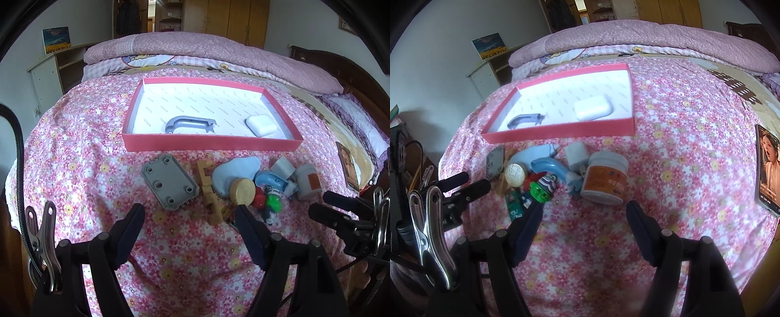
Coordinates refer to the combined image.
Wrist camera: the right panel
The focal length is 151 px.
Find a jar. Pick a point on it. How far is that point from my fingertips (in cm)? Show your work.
Where the fingertips would meet: pixel (586, 205), depth ≈ 12.9 cm
Jar: pixel (604, 182), depth ≈ 12.5 cm
Ahead = object depth - fingertip depth = 12.5 - 12.9 = -0.4 cm
Right of the fingertips ≈ 1.6 cm
Down from the fingertips ≈ -2.2 cm
Distance = sqrt(ahead^2 + right^2 + down^2) = sqrt((-0.4)^2 + 1.6^2 + (-2.2)^2) = 2.7 cm
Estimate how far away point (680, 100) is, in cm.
20.0
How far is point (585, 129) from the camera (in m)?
0.191
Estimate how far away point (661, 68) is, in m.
0.329
